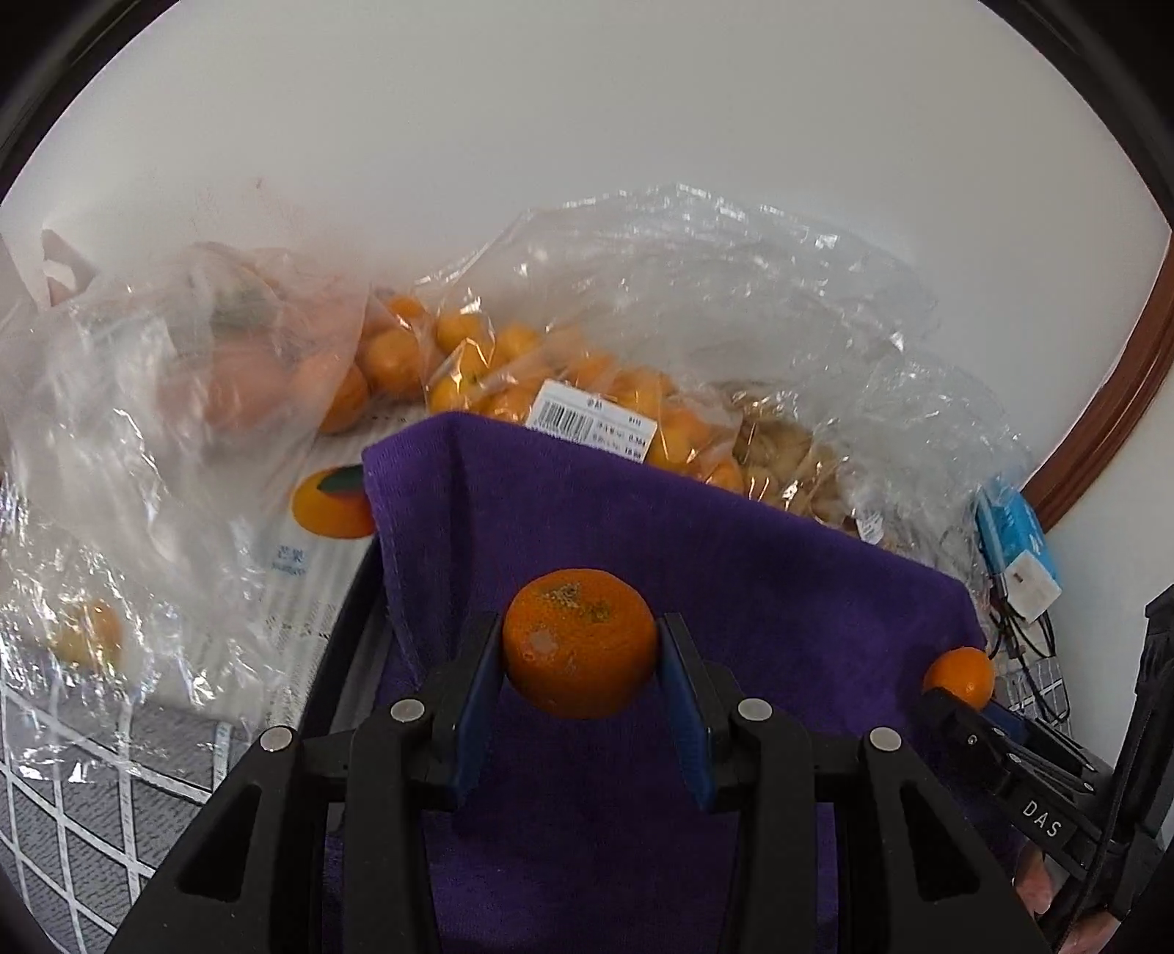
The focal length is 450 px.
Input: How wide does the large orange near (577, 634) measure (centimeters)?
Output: 3.7 centimeters
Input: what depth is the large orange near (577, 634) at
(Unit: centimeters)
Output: 10.1 centimeters
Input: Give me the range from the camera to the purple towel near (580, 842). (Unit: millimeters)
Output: 115 millimeters
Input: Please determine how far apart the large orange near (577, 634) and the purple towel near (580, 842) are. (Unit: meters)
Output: 0.079 meters
